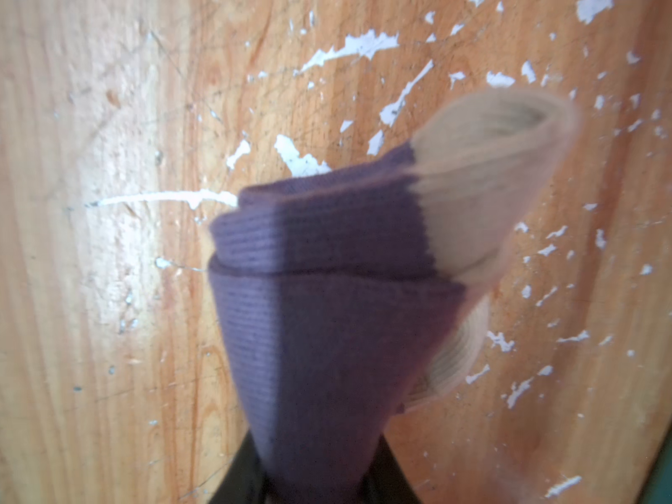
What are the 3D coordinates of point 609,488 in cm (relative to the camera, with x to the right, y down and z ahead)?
(18.8, 15.3, 21.8)

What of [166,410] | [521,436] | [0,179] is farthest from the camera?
[521,436]

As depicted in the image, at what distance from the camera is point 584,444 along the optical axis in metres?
0.197

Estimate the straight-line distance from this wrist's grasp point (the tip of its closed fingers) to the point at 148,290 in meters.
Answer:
0.068

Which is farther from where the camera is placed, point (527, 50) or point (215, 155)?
point (527, 50)

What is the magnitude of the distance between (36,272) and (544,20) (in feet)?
0.690

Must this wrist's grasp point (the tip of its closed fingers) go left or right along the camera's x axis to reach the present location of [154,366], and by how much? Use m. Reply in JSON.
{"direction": "left", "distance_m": 0.060}

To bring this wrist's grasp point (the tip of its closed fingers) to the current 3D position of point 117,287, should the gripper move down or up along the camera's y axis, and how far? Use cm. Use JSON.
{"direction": "up", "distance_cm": 3.6}

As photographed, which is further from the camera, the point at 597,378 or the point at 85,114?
the point at 597,378

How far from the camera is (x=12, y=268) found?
0.267ft

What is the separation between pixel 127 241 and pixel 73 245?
0.016 meters

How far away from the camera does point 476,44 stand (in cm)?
11.4

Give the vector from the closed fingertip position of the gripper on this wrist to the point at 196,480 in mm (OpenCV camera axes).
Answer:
(-51, 43, 22)

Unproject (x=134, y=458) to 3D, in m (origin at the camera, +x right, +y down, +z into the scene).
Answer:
(-0.080, 0.076, 0.107)

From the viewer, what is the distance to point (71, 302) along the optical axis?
0.291ft

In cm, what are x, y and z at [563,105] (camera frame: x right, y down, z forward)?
(9.9, -6.1, 13.1)

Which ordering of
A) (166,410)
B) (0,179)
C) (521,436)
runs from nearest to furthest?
(0,179), (166,410), (521,436)

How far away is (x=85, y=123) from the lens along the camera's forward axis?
0.261ft

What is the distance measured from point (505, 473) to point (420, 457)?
0.064 metres

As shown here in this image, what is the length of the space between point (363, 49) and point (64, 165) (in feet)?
0.349

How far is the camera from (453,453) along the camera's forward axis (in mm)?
162

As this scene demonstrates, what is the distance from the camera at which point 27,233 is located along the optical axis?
0.081m

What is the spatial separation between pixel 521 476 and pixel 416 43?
23.0 centimetres

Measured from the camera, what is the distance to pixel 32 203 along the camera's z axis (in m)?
0.080

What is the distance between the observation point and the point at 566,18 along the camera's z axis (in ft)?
0.407

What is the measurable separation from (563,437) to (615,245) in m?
0.113
